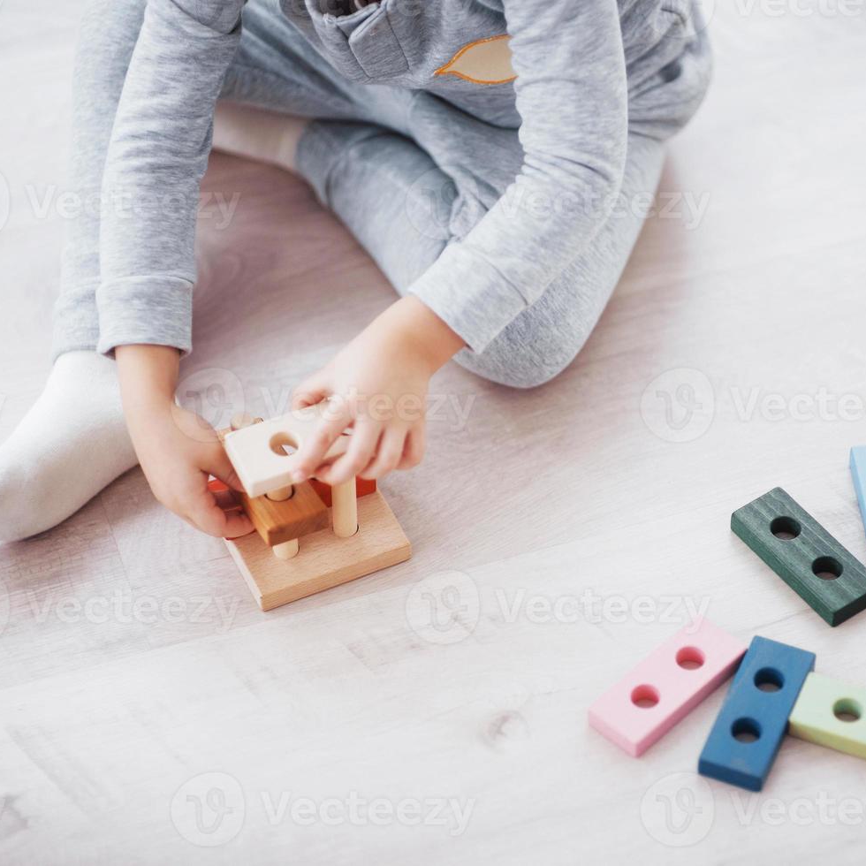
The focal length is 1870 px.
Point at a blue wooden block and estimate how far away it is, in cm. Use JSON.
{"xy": [755, 715], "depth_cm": 113.8}
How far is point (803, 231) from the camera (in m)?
1.436
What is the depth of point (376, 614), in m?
1.215
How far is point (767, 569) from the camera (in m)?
1.228
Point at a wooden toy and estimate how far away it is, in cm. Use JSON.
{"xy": [302, 518], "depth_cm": 116.1}
